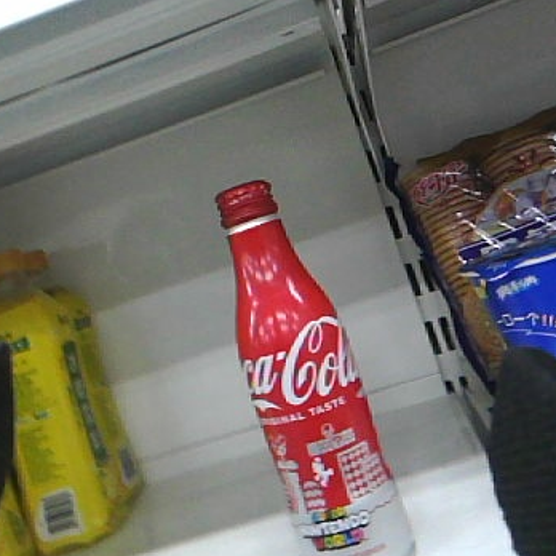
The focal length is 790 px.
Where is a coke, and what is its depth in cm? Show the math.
Position in the image: (309, 405)
Edge pixels: (251, 403), (356, 369)
Size in the image = √((356 − 251)² + (403 − 369)²) = 110 px
Physical size ≈ 5.2 cm
Depth = focal length × physical size ÷ size in the image = 790 × 5.2 ÷ 110 = 37.3 cm
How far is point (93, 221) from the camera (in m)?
0.685
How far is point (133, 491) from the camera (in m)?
0.618
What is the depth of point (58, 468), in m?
0.544
